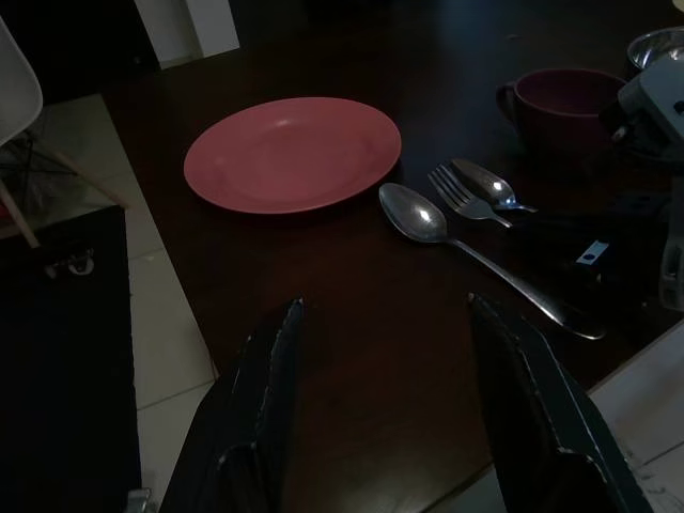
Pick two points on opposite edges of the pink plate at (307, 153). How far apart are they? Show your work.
Physical size ≈ 20.7 cm
Edges: (184, 171), (399, 140)
Size in pixels = sqrt((399 - 184)^2 + (171 - 140)^2) = 217 px
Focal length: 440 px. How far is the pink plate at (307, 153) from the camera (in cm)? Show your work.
Depth = focal length * physical size / size in pixels = 440 * 20.7 / 217 = 42.0 cm
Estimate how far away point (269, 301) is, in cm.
30.7
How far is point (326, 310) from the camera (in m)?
0.30
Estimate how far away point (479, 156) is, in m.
0.42
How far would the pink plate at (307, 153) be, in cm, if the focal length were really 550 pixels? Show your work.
Depth = focal length * physical size / size in pixels = 550 * 20.7 / 217 = 52.5 cm
